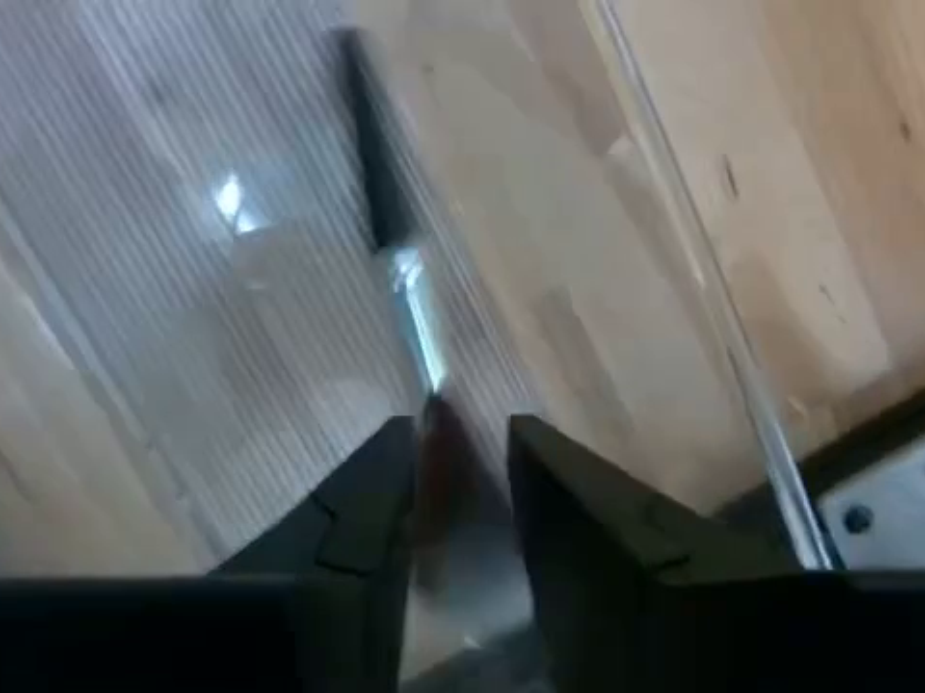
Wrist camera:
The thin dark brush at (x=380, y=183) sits 10.6 cm from the gripper's fingertips.
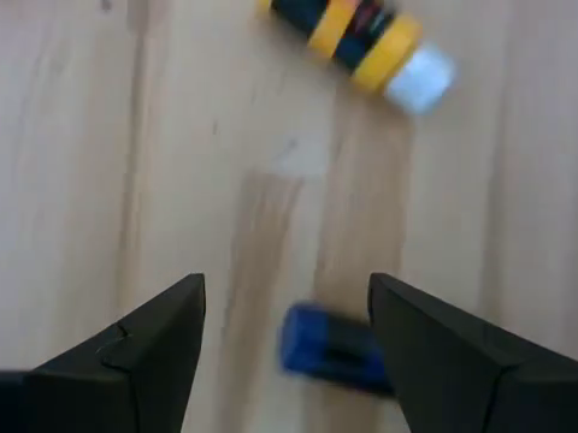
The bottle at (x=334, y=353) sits 7.7 cm from the gripper's fingertips.
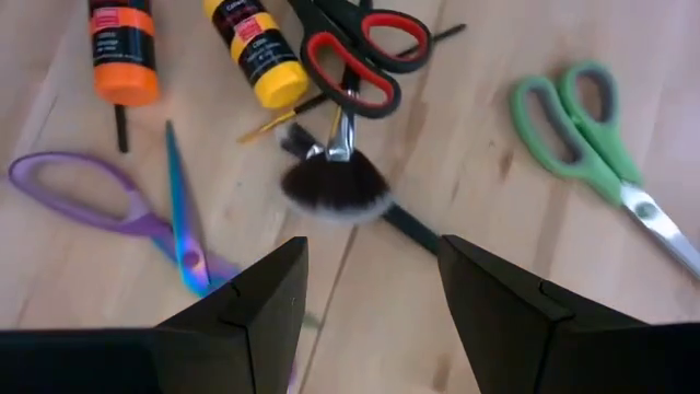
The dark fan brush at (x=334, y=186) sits 10.9 cm from the gripper's fingertips.
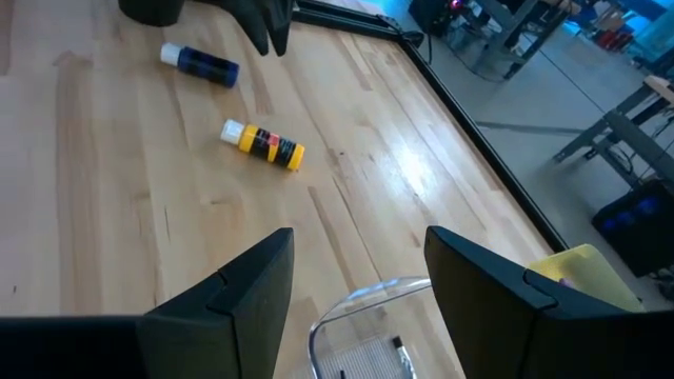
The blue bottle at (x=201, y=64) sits 44.5 cm from the gripper's fingertips.
